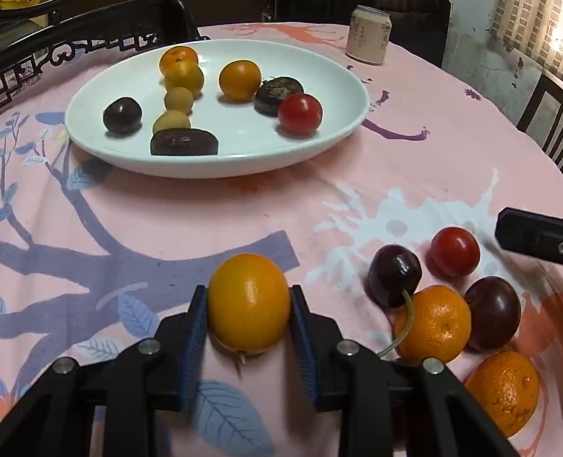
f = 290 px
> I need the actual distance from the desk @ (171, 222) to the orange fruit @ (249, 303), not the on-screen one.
3.2 in
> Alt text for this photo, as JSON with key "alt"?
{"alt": "A robot gripper over a pink patterned tablecloth, with assorted fruit on the table and in a white dish."}
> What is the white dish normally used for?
It is normally used for holding or serving food.
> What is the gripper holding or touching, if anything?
The gripper has a small, round orange fruit between its black fingers.
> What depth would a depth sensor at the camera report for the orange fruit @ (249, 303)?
3.9 in
